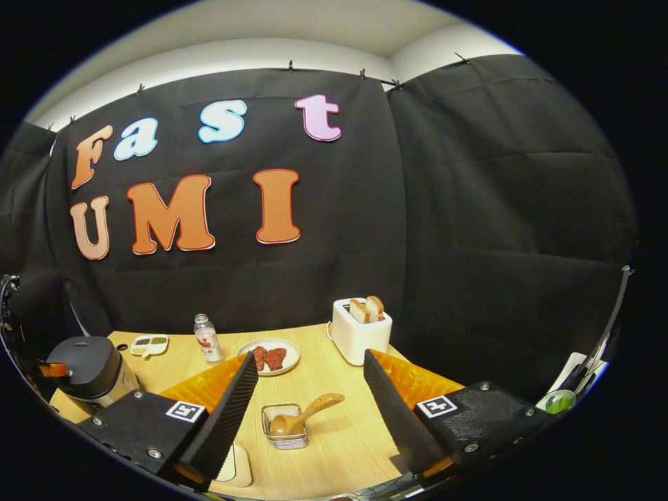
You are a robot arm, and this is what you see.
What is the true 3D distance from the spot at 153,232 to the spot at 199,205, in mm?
223 millimeters.
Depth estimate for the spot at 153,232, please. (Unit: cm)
62.8 centimeters.
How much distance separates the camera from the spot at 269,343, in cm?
66.3 centimeters.
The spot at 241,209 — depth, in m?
0.739 meters.
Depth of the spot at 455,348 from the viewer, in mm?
698 millimeters.
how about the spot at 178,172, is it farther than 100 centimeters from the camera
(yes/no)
No.
